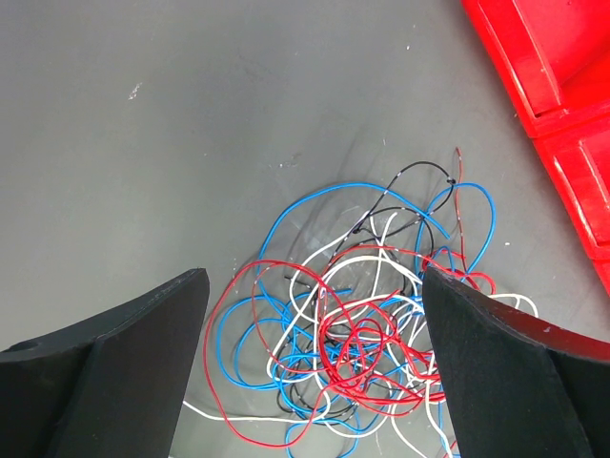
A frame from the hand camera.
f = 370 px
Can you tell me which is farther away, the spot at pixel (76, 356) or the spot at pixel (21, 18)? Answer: the spot at pixel (21, 18)
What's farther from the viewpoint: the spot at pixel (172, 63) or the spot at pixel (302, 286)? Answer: the spot at pixel (302, 286)
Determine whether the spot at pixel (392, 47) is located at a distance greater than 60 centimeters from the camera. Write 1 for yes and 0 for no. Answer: 0
